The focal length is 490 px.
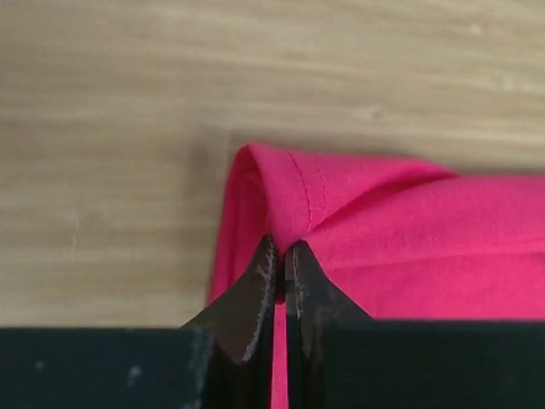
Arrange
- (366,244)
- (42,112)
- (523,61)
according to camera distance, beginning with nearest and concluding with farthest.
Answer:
1. (42,112)
2. (366,244)
3. (523,61)

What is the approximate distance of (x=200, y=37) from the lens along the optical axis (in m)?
0.16

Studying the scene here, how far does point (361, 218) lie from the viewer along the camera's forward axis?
0.17m

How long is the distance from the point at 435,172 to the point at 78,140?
0.418ft

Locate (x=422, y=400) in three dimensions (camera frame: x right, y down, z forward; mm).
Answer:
(10, 13, 31)

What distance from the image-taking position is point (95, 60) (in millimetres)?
154

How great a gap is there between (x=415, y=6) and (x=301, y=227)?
10.1cm

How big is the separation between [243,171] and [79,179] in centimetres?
5.2

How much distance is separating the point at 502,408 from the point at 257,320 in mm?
59

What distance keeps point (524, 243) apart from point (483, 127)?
0.168 ft

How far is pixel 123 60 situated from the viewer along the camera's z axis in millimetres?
156

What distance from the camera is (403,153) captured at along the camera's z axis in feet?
0.61

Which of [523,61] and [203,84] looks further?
[523,61]

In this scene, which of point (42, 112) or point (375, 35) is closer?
point (42, 112)

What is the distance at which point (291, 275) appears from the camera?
0.12 m

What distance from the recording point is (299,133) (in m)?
0.17

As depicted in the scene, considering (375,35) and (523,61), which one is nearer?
(375,35)

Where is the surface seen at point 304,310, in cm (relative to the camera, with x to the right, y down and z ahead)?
(0.6, 2.0, 9.2)

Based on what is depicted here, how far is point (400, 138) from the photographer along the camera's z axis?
18.6 centimetres

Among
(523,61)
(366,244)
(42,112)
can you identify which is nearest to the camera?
(42,112)

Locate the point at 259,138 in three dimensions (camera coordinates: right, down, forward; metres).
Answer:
(-0.004, -0.023, 0.170)

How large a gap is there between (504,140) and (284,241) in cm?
11.7

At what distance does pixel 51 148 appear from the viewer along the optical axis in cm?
15.2
